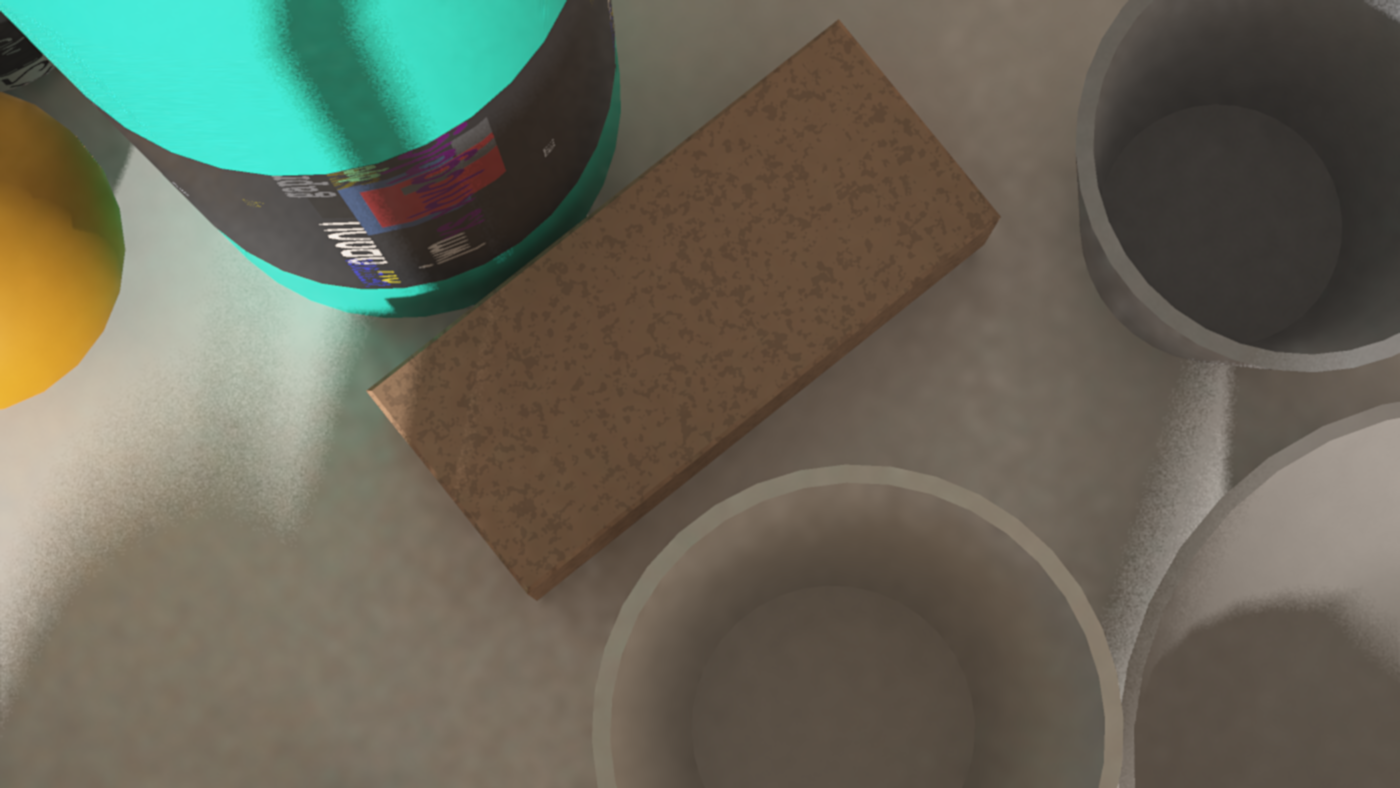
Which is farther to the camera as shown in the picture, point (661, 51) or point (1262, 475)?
point (661, 51)

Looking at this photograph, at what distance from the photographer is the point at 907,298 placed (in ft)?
1.856

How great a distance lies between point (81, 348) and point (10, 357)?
17mm

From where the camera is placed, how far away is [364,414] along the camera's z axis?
0.582 meters

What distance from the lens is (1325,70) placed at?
1.817 feet

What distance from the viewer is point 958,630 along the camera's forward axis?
55.8 cm

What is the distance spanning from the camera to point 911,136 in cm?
55.2

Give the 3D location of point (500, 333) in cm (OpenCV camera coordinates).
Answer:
(-3.7, -1.1, 54.8)

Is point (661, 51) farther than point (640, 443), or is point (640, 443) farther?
point (661, 51)

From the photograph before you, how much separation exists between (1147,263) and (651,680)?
0.138 m

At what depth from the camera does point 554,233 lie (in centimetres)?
56.5

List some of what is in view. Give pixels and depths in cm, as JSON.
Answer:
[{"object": "cup", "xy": [1247, 179], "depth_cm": 58.3}]

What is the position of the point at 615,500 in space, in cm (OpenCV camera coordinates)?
(-1.6, 2.0, 54.5)

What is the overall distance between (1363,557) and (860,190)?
12.2 centimetres

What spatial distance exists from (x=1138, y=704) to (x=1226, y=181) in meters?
0.109

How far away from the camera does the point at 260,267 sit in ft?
1.879

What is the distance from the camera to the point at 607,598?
0.578 m

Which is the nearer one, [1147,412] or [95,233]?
[95,233]
